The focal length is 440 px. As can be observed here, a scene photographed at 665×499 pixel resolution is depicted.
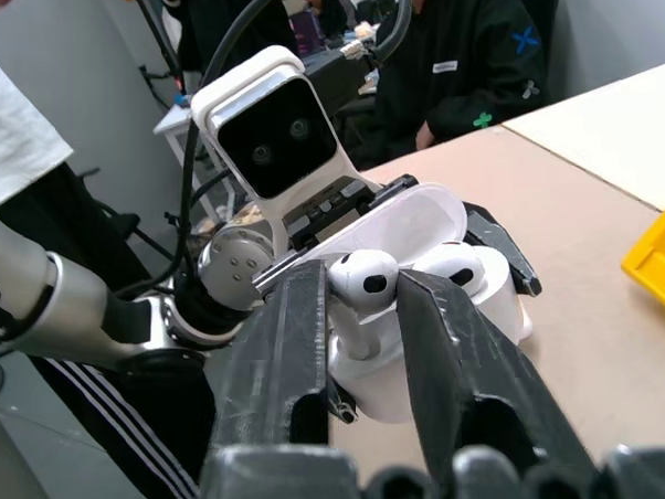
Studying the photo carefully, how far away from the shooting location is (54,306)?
0.262 meters

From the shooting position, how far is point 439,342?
0.232ft

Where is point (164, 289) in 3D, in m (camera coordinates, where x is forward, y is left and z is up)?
(0.318, 0.124, -0.030)

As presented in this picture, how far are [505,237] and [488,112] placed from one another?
2.872ft

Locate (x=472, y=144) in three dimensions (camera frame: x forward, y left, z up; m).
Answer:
(0.683, -0.220, 0.166)

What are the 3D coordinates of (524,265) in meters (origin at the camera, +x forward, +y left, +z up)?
(0.149, -0.066, -0.006)

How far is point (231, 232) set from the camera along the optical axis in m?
0.268

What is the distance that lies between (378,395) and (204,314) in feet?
0.681

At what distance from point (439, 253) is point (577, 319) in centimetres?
26.6

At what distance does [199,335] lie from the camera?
0.319m

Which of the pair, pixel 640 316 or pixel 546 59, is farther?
pixel 546 59

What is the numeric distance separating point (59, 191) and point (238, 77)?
903mm

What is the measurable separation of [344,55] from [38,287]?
22.6cm

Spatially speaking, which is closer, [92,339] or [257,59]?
[257,59]

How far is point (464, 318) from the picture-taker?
0.074 m

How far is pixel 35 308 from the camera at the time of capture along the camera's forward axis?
25.8 centimetres

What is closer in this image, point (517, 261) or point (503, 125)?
point (517, 261)

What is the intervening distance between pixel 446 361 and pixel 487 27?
1047mm

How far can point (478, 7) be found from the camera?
3.119 feet

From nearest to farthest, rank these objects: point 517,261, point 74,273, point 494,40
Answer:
point 517,261
point 74,273
point 494,40

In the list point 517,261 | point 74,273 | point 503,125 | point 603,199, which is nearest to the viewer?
point 517,261

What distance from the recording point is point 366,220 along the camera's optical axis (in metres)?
0.156

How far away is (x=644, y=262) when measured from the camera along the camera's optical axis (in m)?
0.324
